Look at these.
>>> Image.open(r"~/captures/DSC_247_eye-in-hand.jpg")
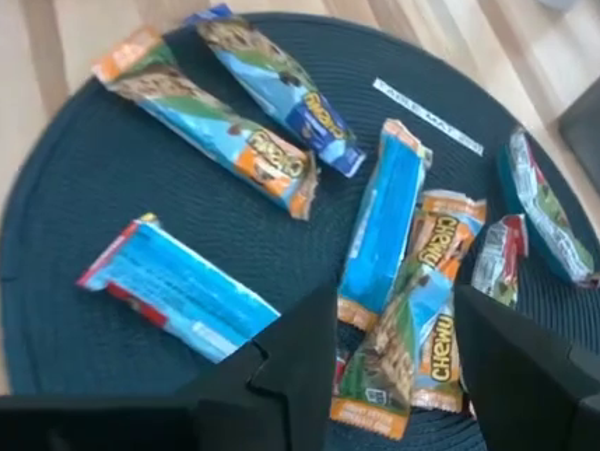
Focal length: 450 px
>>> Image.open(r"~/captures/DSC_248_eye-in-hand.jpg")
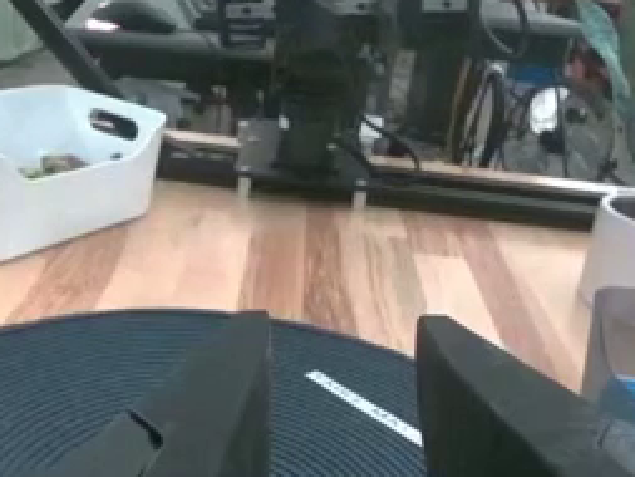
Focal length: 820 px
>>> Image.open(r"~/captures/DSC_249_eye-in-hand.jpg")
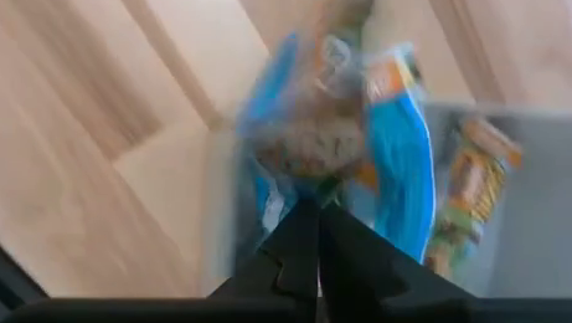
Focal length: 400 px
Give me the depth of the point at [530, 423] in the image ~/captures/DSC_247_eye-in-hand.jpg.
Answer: 2.6 inches
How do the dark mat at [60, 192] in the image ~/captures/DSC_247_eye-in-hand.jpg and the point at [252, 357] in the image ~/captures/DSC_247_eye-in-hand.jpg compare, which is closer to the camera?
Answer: the point at [252, 357] in the image ~/captures/DSC_247_eye-in-hand.jpg
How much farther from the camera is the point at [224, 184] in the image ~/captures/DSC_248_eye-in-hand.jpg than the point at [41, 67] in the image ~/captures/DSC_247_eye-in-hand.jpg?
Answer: 19.8 inches
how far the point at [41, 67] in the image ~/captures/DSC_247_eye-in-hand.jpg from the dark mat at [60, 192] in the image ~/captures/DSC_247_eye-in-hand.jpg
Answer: 3.0 inches
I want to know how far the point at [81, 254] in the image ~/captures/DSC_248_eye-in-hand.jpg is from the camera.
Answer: 22.8 inches
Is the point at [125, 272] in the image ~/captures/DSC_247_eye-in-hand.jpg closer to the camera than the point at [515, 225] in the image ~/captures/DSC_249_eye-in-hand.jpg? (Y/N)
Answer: Y
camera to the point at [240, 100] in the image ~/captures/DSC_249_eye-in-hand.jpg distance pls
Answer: 7.3 inches
